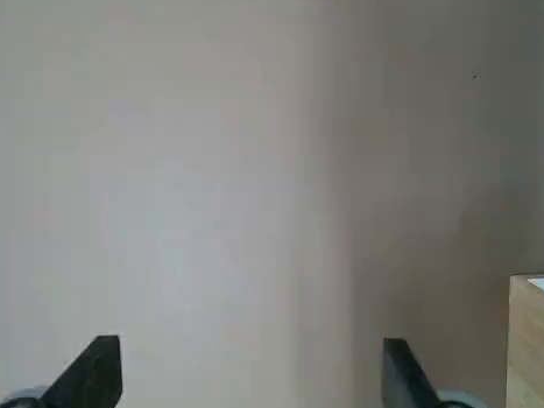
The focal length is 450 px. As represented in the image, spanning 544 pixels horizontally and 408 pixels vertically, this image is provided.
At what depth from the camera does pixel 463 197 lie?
0.58 meters

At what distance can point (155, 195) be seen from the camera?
58.0 cm

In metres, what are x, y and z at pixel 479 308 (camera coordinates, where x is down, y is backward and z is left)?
(0.141, -0.605, -0.280)

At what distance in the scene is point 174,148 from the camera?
570mm

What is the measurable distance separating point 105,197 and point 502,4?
21.56 inches

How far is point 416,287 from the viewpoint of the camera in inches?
23.64

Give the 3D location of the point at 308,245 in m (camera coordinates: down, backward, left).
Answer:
(0.054, -0.591, -0.047)

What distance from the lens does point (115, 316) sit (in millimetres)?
610

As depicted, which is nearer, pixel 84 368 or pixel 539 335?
pixel 84 368

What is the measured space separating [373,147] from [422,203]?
0.10 metres

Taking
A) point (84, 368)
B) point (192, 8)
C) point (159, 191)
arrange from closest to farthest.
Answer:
point (84, 368)
point (192, 8)
point (159, 191)

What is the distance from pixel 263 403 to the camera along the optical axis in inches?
24.86

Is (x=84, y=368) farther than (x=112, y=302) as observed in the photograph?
No

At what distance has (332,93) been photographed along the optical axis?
1.827 feet

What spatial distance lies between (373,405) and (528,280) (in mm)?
269

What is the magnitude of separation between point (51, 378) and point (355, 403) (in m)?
0.42

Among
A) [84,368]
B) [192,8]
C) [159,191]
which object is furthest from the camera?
[159,191]

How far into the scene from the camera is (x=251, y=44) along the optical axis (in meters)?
0.55

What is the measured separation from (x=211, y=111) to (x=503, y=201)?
392mm

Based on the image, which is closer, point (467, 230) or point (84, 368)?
point (84, 368)

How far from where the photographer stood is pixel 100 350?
13.0cm

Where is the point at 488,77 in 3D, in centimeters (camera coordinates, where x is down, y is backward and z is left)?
(-15.7, -55.2, -26.9)

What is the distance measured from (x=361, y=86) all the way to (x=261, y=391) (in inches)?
16.90
